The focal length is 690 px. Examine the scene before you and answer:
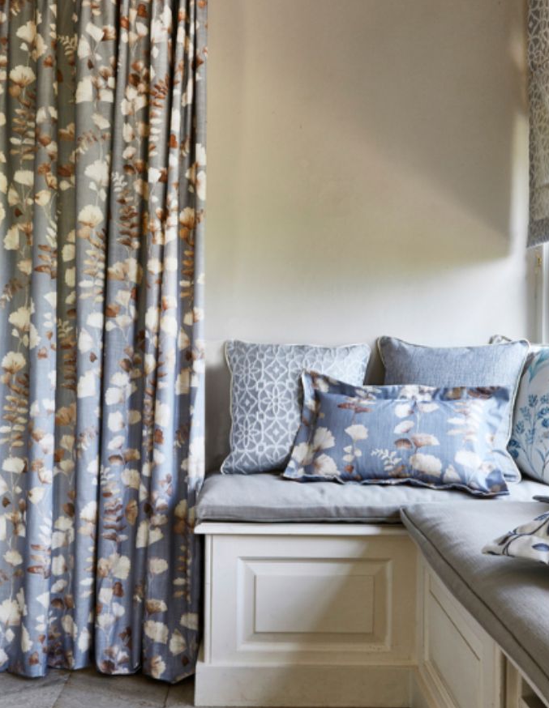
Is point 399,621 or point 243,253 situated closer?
point 399,621

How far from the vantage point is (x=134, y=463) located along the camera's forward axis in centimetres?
212

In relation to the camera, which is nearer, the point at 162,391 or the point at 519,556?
the point at 519,556

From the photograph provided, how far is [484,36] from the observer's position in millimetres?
2373

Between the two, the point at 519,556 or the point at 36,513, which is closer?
the point at 519,556

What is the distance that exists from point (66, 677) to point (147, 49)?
192 cm

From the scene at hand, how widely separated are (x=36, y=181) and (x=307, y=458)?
46.9 inches

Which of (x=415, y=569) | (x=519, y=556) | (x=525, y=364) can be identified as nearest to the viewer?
(x=519, y=556)

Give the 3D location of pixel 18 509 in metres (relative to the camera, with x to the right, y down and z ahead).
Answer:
(-0.79, 0.48, 2.13)

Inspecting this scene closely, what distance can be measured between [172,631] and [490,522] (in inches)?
40.8

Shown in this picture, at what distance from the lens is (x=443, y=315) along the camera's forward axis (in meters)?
2.40

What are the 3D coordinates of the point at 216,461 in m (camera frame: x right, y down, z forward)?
(-0.20, 0.37, 2.36)

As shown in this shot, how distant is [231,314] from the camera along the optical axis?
7.75 ft

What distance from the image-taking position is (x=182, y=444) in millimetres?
2112

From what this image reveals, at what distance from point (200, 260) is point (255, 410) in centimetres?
50

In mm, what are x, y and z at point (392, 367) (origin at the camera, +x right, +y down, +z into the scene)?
(390, 44, 2279)

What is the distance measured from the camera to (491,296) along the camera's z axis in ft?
7.89

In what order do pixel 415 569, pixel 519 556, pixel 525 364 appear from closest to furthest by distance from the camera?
pixel 519 556 → pixel 415 569 → pixel 525 364

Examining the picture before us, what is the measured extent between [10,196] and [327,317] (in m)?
1.11

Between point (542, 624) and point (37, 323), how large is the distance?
160 cm

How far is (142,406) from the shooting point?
2123mm

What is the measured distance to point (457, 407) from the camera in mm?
2017

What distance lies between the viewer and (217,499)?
1863 millimetres
